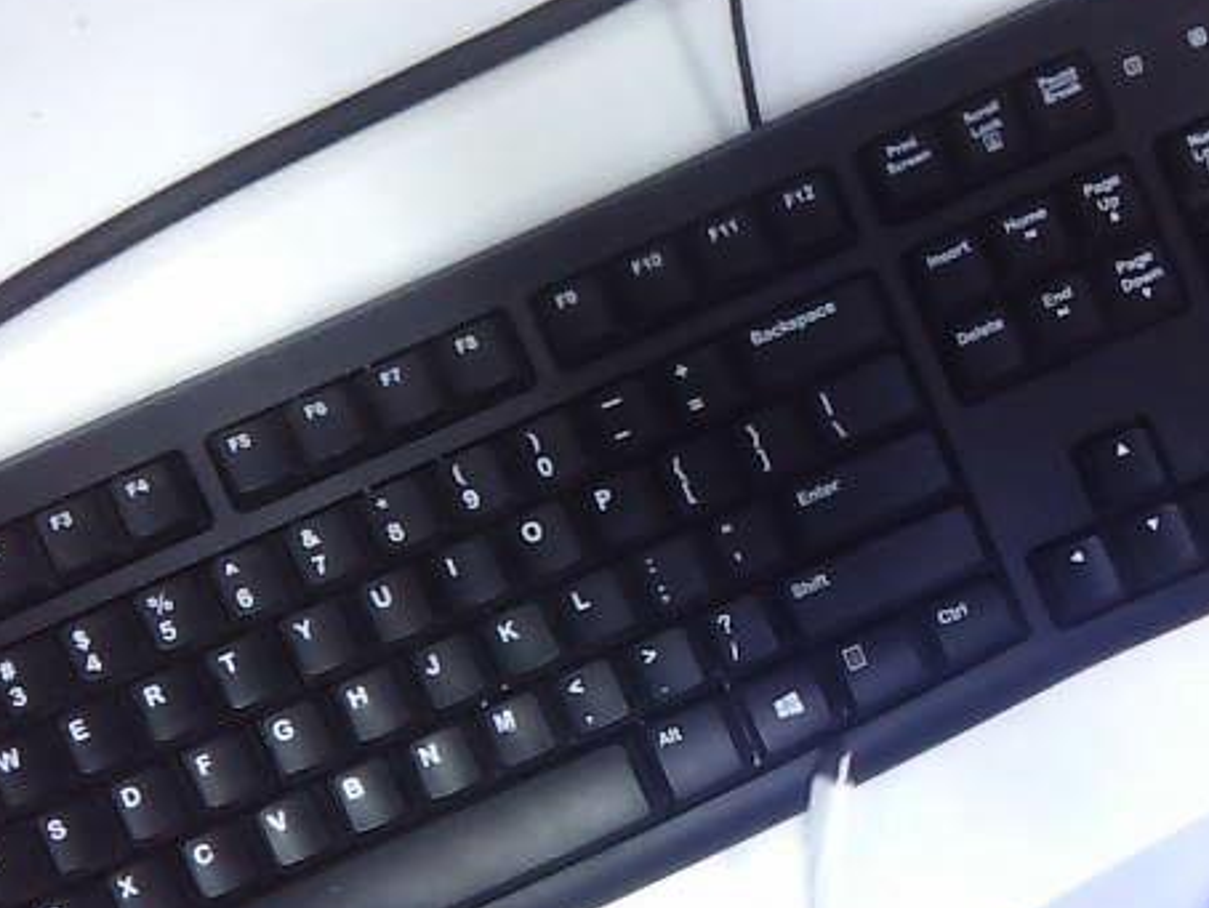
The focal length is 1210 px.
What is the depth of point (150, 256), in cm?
30.4
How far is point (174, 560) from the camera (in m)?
0.285
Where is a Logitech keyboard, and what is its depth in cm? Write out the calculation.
Pixel: (379, 648)
Endpoints: (543, 227), (801, 806)
Size in the image = sqrt((801 - 543)^2 + (806 - 227)^2) = 634 px
Actual size: about 15.0 cm
Distance = focal length * actual size / size in the image = 1210 * 15.0 / 634 = 28.6 cm
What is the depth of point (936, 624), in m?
0.281
